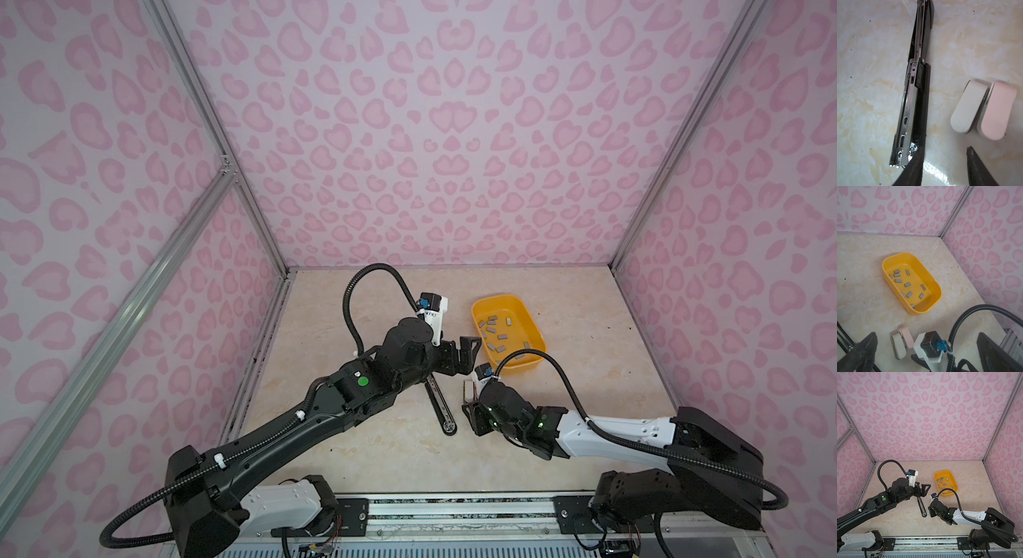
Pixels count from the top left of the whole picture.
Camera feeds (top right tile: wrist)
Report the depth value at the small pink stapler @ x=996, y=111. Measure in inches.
3.8 inches.
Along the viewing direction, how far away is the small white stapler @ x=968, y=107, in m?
0.108 metres.
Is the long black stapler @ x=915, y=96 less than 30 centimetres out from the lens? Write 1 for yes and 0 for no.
1
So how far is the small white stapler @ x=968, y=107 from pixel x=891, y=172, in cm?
14.6 centimetres.
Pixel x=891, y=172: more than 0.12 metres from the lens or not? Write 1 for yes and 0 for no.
1
